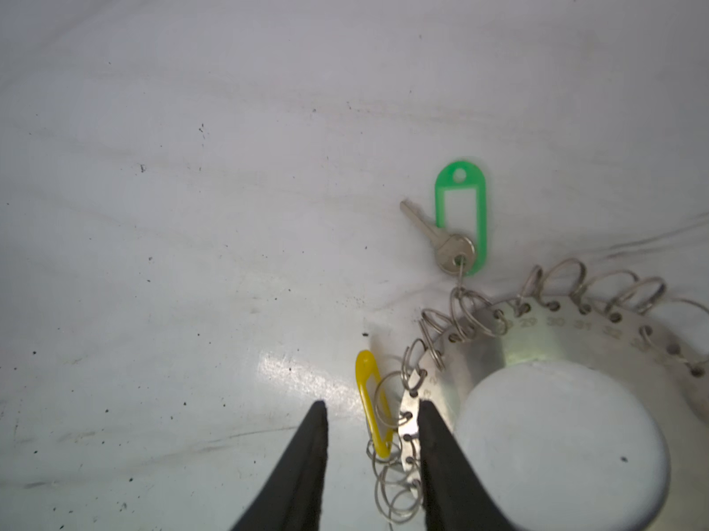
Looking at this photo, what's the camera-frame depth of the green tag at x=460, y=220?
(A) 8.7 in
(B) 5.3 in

B

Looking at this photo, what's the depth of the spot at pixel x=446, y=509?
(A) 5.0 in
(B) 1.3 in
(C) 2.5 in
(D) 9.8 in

C

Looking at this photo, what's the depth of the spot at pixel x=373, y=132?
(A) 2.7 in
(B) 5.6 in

B

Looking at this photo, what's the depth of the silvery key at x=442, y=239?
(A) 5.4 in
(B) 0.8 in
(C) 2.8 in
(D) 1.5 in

A

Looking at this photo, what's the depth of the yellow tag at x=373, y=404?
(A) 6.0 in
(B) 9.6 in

A

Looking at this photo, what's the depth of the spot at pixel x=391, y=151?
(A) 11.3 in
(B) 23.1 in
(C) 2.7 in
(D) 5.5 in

D

